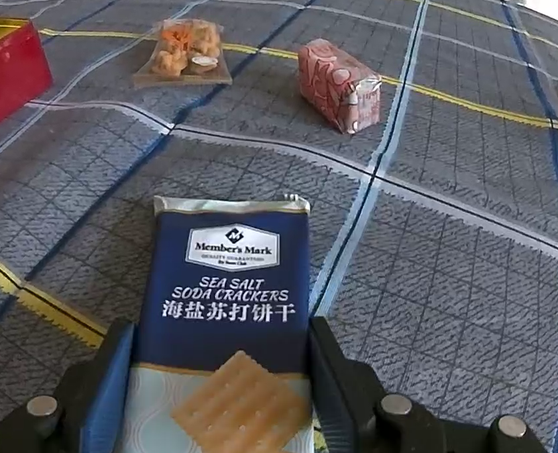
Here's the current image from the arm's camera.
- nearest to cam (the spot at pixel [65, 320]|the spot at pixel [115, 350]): The spot at pixel [115, 350]
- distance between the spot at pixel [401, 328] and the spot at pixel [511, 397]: 0.049 m
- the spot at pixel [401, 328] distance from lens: 0.135 m
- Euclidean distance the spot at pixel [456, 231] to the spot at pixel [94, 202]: 0.160 m
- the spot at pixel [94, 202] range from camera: 0.169 m
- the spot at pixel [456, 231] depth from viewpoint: 0.164 m
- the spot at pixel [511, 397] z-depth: 0.116 m
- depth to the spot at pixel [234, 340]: 0.111 m
